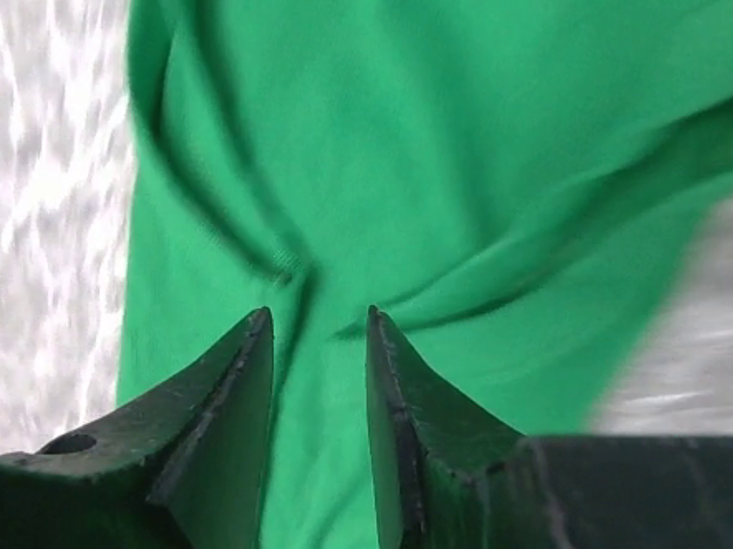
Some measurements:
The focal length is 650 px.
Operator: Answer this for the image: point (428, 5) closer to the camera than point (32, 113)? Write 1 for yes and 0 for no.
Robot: 1
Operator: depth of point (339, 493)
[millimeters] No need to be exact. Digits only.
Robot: 255
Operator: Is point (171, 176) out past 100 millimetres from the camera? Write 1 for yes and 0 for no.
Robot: 1
